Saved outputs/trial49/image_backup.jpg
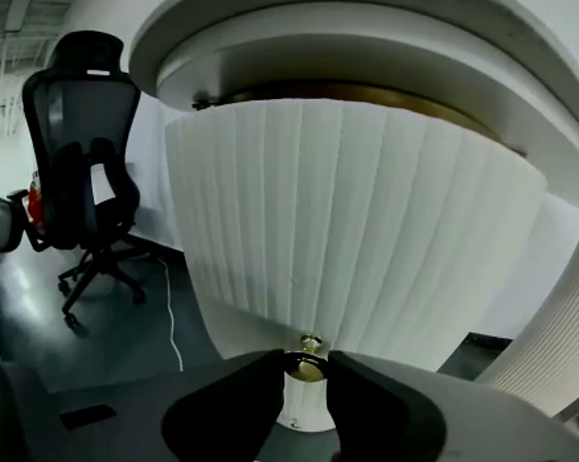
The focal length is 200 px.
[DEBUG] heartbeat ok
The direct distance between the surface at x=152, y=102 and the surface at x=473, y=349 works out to 1.86 metres.
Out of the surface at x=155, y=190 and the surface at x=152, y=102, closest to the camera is the surface at x=152, y=102.
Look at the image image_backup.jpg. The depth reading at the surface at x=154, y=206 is 1.07 metres.
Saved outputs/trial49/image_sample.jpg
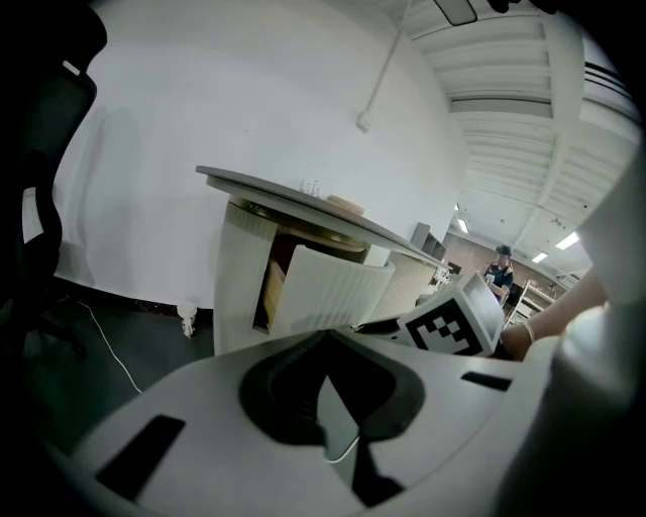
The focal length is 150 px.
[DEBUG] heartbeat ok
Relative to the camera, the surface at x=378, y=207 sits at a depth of 0.94 metres.
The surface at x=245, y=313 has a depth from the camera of 0.29 metres.
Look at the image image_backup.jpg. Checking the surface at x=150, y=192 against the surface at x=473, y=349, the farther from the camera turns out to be the surface at x=150, y=192.
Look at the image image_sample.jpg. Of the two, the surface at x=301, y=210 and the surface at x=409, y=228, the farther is the surface at x=409, y=228.
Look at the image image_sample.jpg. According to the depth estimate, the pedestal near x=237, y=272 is 0.27 metres from the camera.
